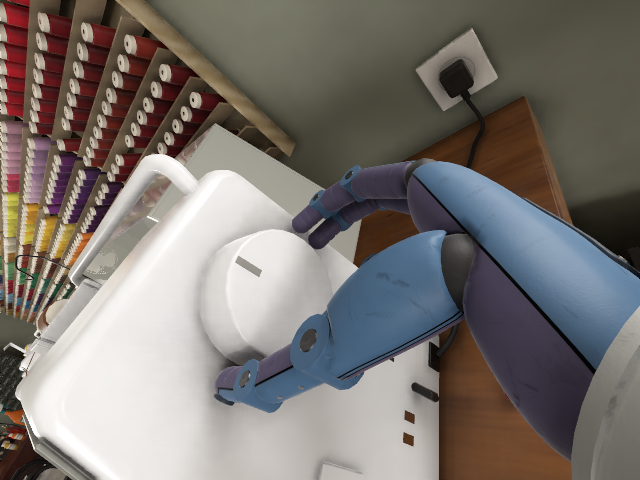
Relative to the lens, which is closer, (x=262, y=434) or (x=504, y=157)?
(x=262, y=434)

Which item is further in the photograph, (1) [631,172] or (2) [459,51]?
(1) [631,172]

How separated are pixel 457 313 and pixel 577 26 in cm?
50.3

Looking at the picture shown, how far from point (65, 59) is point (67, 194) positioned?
50.1 cm

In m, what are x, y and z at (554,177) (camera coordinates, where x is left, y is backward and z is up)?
(-0.297, -0.388, 0.079)

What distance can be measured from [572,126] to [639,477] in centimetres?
59.6

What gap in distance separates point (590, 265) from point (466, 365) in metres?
0.281

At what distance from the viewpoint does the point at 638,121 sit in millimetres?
451

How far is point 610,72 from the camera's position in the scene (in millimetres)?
412

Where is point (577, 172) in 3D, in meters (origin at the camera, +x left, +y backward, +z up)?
(-0.452, -0.536, 0.118)

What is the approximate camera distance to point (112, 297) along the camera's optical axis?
0.142 m

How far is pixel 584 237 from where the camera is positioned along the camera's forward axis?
75 mm

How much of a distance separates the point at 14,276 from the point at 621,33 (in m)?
2.572

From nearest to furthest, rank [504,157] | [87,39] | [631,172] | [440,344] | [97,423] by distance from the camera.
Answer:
[97,423], [440,344], [504,157], [87,39], [631,172]

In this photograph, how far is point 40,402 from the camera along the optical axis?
11.5 cm

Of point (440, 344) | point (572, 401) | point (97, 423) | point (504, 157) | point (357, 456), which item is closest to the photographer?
point (572, 401)

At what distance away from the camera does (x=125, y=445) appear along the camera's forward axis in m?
0.126

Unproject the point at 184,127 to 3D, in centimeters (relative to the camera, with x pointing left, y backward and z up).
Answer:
(25.3, -57.2, 21.0)

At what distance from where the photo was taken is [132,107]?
574 millimetres

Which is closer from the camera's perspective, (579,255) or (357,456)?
(579,255)

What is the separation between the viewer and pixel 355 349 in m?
0.094

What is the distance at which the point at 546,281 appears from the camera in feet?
0.206
